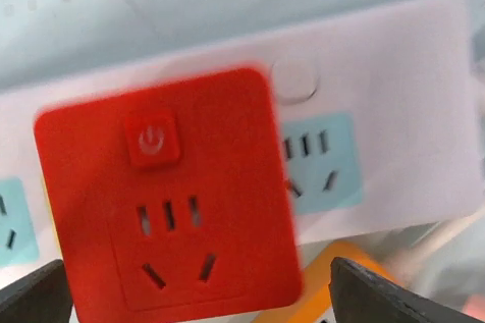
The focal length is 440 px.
The span of the red cube adapter @ (161, 159) from edge to edge is 2.2 inches.
The red cube adapter @ (161, 159) sits 4.0 inches from the camera.
